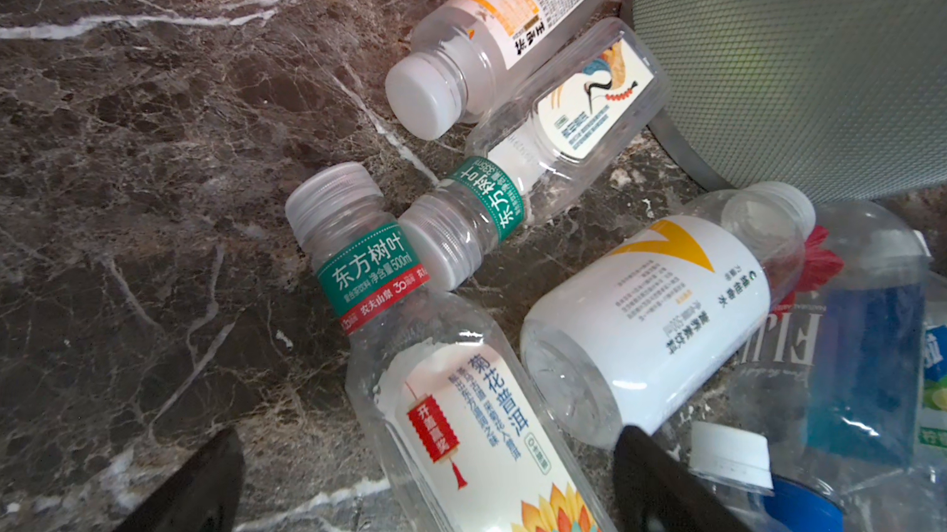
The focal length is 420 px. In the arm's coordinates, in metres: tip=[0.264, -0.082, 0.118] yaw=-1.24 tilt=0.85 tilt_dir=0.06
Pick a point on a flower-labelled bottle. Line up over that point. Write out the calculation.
Flower-labelled bottle: at (506, 512)
Going straight down, the gripper lands at: (370, 423)
Gap right in the picture ≈ 0.042 m
Gap up in the picture ≈ -0.024 m
Picture right, in the arm's axes = (cos(yaw), sin(yaw)) = (cos(-1.24), sin(-1.24)) = (0.325, -0.946)
Picture up, in the arm's axes = (-sin(yaw), cos(yaw)) = (0.946, 0.325)
Move = gap right × picture right + gap up × picture up = 0.042 × (0.325, -0.946) + (-0.024) × (0.946, 0.325) = (-0.009, -0.048) m
Target = tip + move = (0.264, -0.082) + (-0.009, -0.048) = (0.255, -0.130) m
Length of the move = √((-0.009)² + (-0.048)²) = 0.049 m
Lined up already (within 0.02 m)? 0.049 ≥ 0.02, so no
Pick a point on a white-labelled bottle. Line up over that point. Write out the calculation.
White-labelled bottle: at (501, 27)
Going straight down, the gripper lands at: (370, 423)
Gap right in the picture ≈ 0.056 m
Gap up in the picture ≈ 0.164 m
Picture right, in the arm's axes = (cos(yaw), sin(yaw)) = (cos(-1.24), sin(-1.24)) = (0.325, -0.946)
Picture up, in the arm's axes = (-sin(yaw), cos(yaw)) = (0.946, 0.325)
Move = gap right × picture right + gap up × picture up = 0.056 × (0.325, -0.946) + 0.164 × (0.946, 0.325) = (0.173, 0.000) m
Target = tip + move = (0.264, -0.082) + (0.173, 0.000) = (0.437, -0.082) m
Length of the move = √(0.173² + 0.000²) = 0.173 m
Lined up already (within 0.02 m)? 0.173 ≥ 0.02, so no
